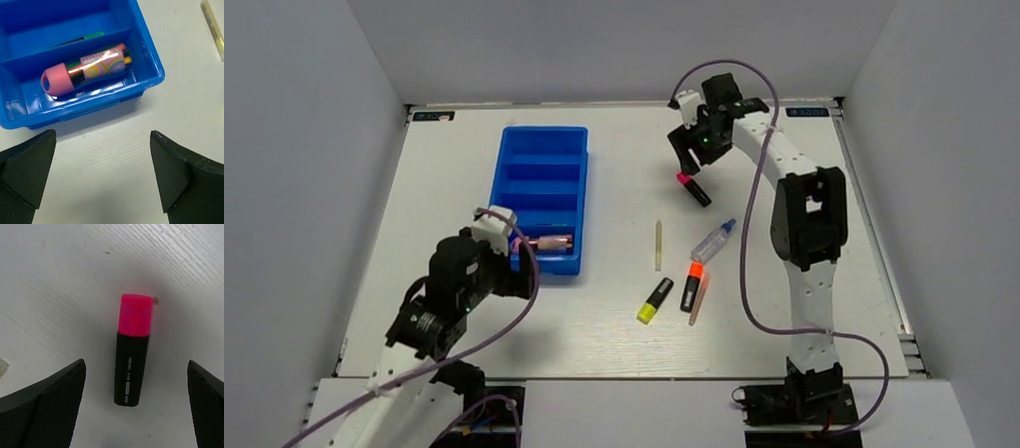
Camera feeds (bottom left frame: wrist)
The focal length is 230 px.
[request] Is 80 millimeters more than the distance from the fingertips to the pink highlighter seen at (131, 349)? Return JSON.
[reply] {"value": true}
